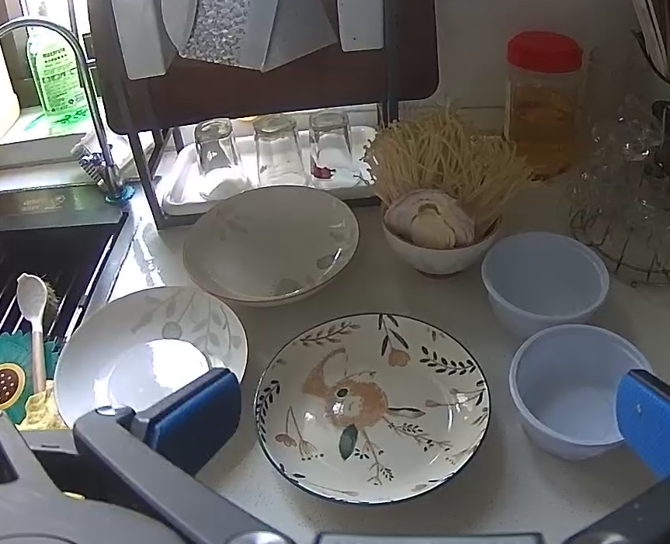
<question>farther from camera: the spot at pixel (x=427, y=440) or the spot at pixel (x=282, y=7)?</question>
<answer>The spot at pixel (x=282, y=7).</answer>
<question>Estimate the distance between the camera and the spot at pixel (x=107, y=334). In centimeters, please.</question>
<answer>About 52.8 cm.</answer>
<question>Say whether the spot at pixel (x=629, y=351) is located less than 20 cm from the camera that shot this. (Y/N)</question>
<answer>N.</answer>
<question>Distance of the spot at pixel (x=228, y=22) from camera < 75 cm? (Y/N)</question>
<answer>Y.</answer>
<question>delta depth the spot at pixel (x=517, y=462) vs the spot at pixel (x=662, y=493)? In centimeters, please.</question>
<answer>About 34.9 cm.</answer>
<question>how far is the spot at pixel (x=107, y=334) from the spot at pixel (x=228, y=22) in real life
In centimeters, please.</question>
<answer>About 31.9 cm.</answer>
<question>How far off is the spot at pixel (x=629, y=351) from the spot at pixel (x=282, y=7)? In centimeters, please.</question>
<answer>About 44.4 cm.</answer>
